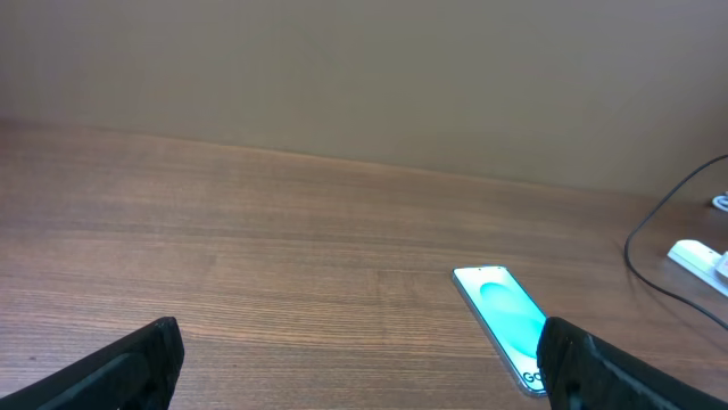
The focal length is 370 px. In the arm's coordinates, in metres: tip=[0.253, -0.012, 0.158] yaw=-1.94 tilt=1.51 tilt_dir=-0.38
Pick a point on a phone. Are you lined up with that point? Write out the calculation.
Phone: at (512, 318)
Spot straight below the gripper: below the image
Error right in the image ≈ 0.171 m
Error up in the image ≈ 0.186 m
Image right, in the arm's axes = (cos(yaw), sin(yaw)) = (cos(-1.94), sin(-1.94)) = (-0.361, -0.933)
Image up, in the arm's axes = (-sin(yaw), cos(yaw)) = (0.933, -0.361)
Move = error right × image right + error up × image up = 0.171 × (-0.361, -0.933) + 0.186 × (0.933, -0.361) = (0.112, -0.227) m
Goal = tip + move = (0.253, -0.012) + (0.112, -0.227) = (0.365, -0.239) m
Distance to move = √(0.112² + (-0.227)²) = 0.253 m
Lined up (within 0.02 m)? 0.253 ≥ 0.02, so no
